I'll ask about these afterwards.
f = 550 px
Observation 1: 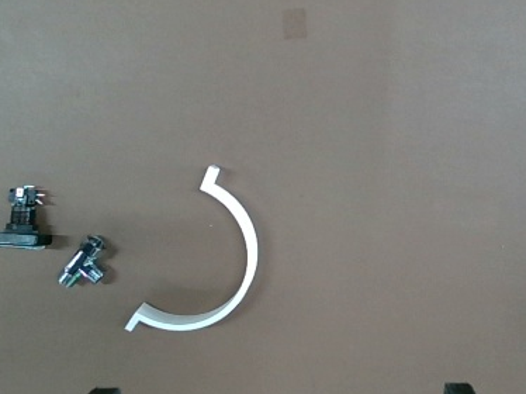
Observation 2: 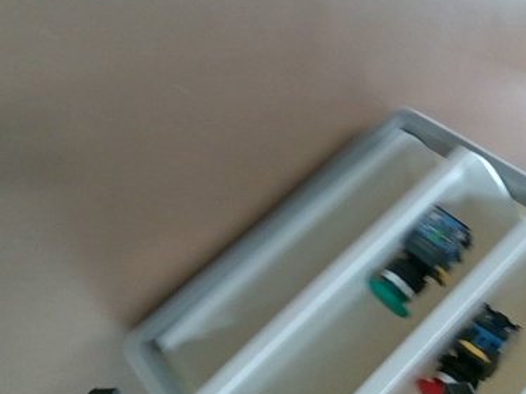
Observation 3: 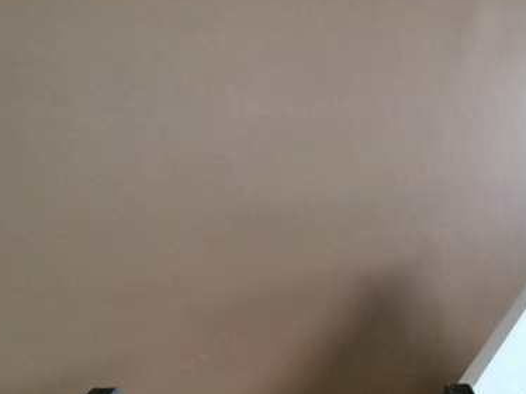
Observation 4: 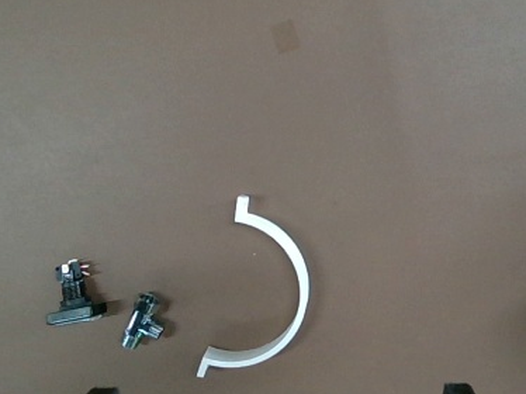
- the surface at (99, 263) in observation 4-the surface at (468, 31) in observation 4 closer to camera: the surface at (468, 31) in observation 4
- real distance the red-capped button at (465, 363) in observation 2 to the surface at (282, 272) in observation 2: 145 millimetres
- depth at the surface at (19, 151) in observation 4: 598 millimetres
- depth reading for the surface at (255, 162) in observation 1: 567 millimetres
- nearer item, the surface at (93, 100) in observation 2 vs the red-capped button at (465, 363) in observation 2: the surface at (93, 100) in observation 2
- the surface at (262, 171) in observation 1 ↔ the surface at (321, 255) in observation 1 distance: 108 millimetres
